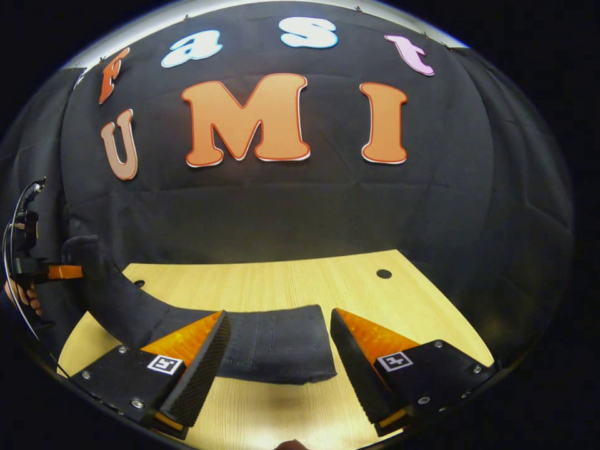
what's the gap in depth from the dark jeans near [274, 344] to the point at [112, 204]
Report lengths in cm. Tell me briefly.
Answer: 22.6 centimetres.
